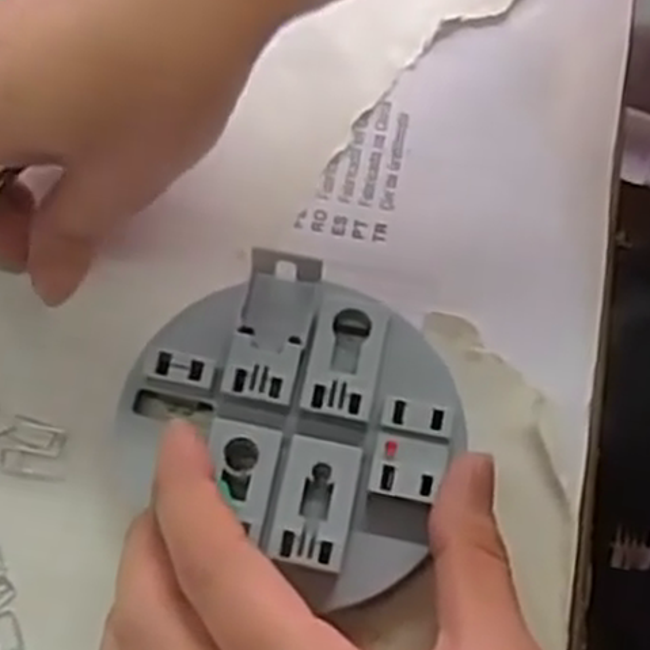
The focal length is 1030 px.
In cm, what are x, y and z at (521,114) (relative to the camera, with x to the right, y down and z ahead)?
(6.8, -7.4, 36.7)

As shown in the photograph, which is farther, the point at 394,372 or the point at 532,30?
the point at 532,30

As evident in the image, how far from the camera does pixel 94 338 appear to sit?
331 millimetres

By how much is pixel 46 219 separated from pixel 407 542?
0.481 feet

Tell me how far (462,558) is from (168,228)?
0.149 metres

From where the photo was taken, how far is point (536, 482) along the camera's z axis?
1.048ft

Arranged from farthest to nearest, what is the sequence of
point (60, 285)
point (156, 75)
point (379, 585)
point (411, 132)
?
point (411, 132), point (60, 285), point (379, 585), point (156, 75)

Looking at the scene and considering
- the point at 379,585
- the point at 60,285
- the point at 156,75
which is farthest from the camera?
the point at 60,285

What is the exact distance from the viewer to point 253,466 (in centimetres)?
29.7

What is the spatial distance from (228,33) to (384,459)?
126 millimetres

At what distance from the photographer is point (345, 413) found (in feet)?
0.994

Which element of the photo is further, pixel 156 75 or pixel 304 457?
pixel 304 457

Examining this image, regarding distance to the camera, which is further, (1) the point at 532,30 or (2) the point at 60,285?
(1) the point at 532,30

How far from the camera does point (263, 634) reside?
0.232 meters

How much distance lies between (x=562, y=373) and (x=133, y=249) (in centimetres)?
14.5

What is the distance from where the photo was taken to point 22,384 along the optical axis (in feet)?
1.063

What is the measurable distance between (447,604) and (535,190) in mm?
149

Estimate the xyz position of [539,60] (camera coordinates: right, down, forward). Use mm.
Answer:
(76, -94, 374)

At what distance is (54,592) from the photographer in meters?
0.300

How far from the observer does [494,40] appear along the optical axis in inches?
14.94

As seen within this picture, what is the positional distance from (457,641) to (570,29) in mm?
223

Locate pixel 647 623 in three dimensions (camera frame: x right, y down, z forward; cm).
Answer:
(12.7, 11.8, 42.0)

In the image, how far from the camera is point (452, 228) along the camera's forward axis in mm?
352
